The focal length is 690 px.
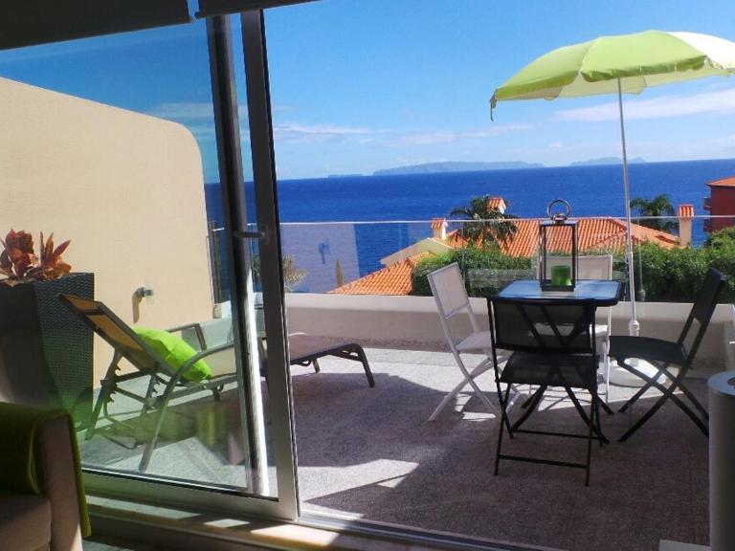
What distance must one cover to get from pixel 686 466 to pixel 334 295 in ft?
13.3

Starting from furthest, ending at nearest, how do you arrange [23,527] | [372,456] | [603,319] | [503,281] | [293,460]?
[503,281], [603,319], [372,456], [293,460], [23,527]

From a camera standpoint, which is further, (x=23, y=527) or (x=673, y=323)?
(x=673, y=323)

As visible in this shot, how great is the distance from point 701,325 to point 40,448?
3.23 metres

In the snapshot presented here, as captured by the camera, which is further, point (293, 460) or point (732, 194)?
point (732, 194)

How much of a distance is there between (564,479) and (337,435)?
4.60 ft

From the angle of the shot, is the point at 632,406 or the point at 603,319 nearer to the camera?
the point at 632,406

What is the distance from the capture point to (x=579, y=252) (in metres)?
5.46

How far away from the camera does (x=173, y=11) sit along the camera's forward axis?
2626 mm

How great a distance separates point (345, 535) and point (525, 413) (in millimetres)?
1437

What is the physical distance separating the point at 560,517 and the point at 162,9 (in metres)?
2.59

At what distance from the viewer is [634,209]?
133 ft

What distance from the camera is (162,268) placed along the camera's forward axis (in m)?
3.01

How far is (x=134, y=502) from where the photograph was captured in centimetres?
323

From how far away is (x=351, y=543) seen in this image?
2738 millimetres

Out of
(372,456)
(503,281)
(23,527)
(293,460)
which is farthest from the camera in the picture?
(503,281)

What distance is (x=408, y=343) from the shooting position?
630cm

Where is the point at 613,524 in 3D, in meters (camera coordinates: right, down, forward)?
(1.02, 1.03, 2.79)

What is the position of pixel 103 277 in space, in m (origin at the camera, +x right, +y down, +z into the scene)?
(-1.18, 0.01, 3.16)

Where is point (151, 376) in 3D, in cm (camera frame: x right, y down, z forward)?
(-95, 44, 310)

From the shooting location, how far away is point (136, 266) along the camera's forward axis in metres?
3.08

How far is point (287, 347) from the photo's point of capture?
2.88 meters

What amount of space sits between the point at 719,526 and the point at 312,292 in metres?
5.11
